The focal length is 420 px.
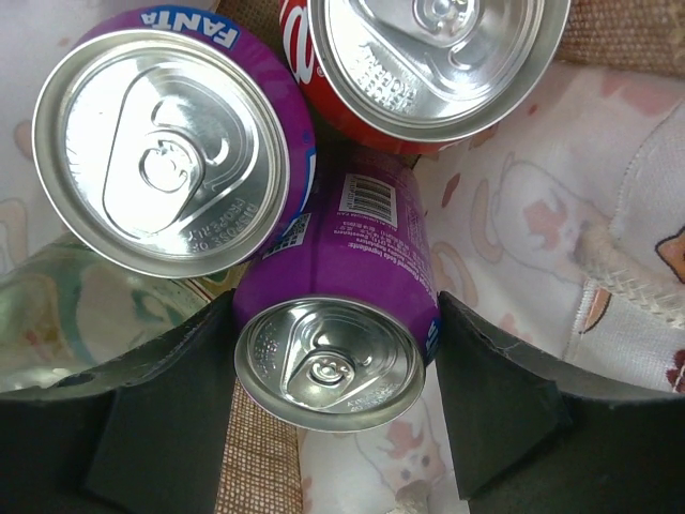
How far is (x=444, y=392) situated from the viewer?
124 mm

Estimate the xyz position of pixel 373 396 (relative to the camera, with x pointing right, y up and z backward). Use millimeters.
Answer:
(9, -40, -122)

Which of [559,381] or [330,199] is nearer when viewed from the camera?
[559,381]

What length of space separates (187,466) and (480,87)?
103 mm

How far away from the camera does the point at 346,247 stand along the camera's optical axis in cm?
11.6

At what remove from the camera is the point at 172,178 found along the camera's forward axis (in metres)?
0.094

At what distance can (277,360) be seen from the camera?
0.118 m

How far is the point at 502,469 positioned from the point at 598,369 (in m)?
0.049

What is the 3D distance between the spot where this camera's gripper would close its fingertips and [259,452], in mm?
85

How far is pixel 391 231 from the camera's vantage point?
12.7 cm

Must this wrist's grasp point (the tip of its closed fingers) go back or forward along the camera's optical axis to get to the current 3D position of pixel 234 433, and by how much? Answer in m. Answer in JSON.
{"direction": "forward", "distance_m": 0.036}

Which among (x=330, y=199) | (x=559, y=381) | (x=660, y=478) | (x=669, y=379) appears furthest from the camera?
(x=330, y=199)

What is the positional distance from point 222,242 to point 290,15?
5.3cm

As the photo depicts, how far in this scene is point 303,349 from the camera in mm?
115

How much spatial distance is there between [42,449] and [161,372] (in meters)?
0.030

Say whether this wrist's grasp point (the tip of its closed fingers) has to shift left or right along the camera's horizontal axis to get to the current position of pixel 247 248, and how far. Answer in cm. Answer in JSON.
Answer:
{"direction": "left", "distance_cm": 2.2}

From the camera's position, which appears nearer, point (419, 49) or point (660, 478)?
point (660, 478)

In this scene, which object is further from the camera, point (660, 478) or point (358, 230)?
point (358, 230)

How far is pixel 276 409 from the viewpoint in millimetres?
125

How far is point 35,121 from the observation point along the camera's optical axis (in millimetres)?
86

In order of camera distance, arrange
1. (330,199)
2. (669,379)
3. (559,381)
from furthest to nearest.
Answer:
(330,199)
(669,379)
(559,381)

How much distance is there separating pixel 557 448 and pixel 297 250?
0.076 metres

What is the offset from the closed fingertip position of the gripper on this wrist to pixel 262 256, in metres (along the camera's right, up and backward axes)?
(-0.021, 0.017, 0.028)

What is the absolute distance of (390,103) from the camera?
0.091 meters

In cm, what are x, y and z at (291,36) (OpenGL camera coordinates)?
(-1.1, 4.8, -9.0)

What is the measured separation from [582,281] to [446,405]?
5.2 cm

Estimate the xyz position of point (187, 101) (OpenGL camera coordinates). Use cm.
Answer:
(-3.3, 3.3, -8.8)
